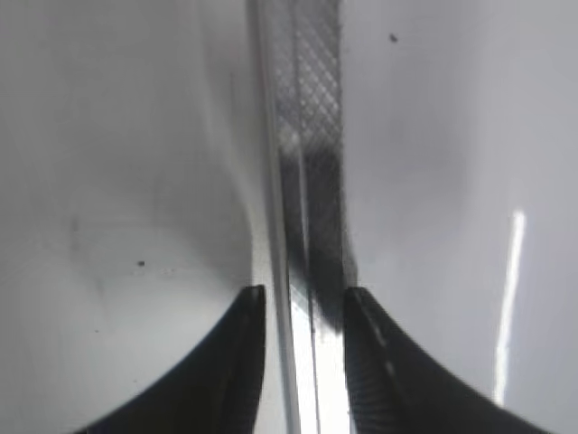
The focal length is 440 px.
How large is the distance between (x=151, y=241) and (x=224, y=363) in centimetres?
5.0

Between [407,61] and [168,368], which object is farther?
[168,368]

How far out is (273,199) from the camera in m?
0.12

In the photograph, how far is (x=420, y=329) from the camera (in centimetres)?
13.8

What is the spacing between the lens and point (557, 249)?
13.7cm

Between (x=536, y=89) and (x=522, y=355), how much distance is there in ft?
0.29

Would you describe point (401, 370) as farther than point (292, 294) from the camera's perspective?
No

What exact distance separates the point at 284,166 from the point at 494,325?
0.09m

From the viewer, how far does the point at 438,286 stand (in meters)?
0.13

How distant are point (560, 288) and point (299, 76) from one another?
0.357 ft

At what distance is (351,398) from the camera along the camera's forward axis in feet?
0.35

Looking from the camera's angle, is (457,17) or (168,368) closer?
(457,17)

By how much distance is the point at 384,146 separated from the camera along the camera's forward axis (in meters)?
0.11

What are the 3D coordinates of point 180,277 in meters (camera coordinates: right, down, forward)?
(-0.030, 0.021, 0.124)

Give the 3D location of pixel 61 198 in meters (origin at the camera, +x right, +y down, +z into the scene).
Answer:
(-0.057, -0.001, 0.113)

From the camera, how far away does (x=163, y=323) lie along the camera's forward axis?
5.08 inches

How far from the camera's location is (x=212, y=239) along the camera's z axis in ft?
0.39

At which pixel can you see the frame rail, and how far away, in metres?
(312, 136), 0.108 metres
